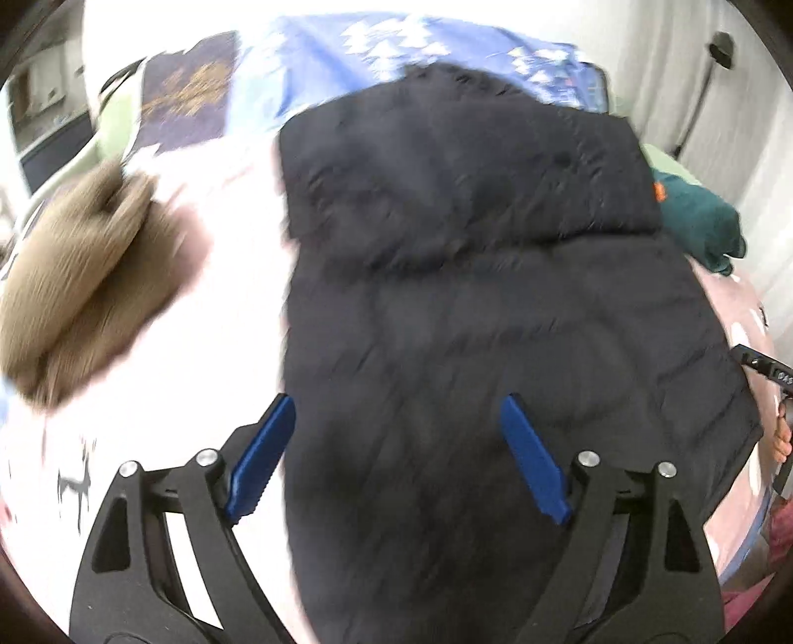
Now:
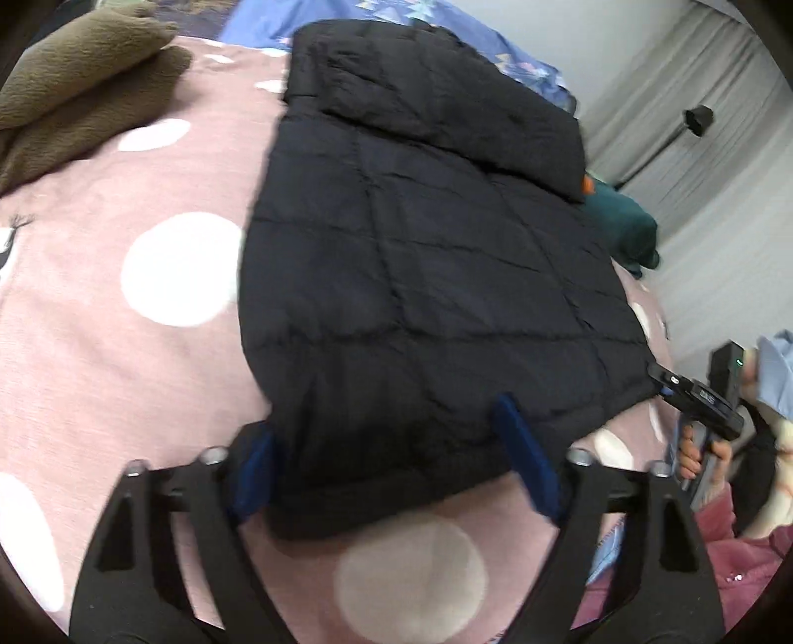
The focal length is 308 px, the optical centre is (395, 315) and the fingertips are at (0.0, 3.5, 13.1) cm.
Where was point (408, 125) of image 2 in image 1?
[434, 246]
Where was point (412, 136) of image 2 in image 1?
[444, 256]
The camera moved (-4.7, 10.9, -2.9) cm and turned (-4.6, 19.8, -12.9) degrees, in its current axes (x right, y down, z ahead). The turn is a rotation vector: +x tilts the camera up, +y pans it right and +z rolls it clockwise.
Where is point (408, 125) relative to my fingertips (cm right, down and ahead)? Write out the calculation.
Match in image 1: (434, 246)
Lens distortion: too large to triangulate
Depth ≈ 27.0 cm
Right of the camera ≈ 1.3 cm
Down from the camera ≈ -19.3 cm
Offset = (right, down, depth) - fingertips = (1.3, -19.3, 27.0) - (0.0, 3.5, 13.1) = (1.3, -22.8, 13.9) cm
Is that point where the fingertips would close? no
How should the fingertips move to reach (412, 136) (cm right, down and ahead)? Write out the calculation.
Match in image 1: (444, 256)
Lens distortion: too large to triangulate
Depth ≈ 26.8 cm
Right of the camera ≈ 1.7 cm
Down from the camera ≈ -17.8 cm
Offset = (right, down, depth) - fingertips = (1.7, -17.8, 26.8) - (0.0, 3.5, 13.1) = (1.7, -21.3, 13.7) cm
Is that point where the fingertips would close? no
